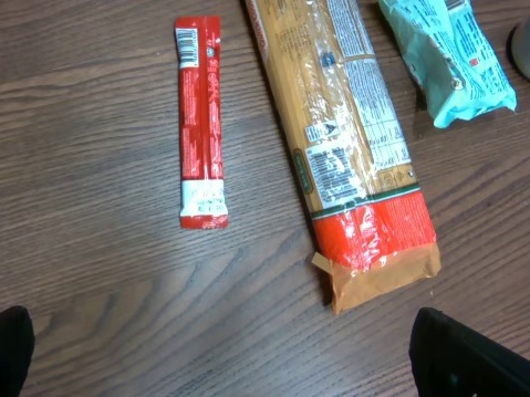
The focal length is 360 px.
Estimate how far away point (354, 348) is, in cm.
26.5
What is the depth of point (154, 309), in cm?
24.7
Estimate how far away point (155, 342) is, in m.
0.245
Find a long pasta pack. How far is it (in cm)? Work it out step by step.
Position in the image: (376, 238)
Opposite edges: (293, 156), (398, 121)
Span in pixels = √((398 - 293)² + (156 - 121)²) = 111 px
Physical span ≈ 7.9 cm
Depth = focal length · physical span / span in pixels = 360 · 7.9 / 111 = 25.6 cm
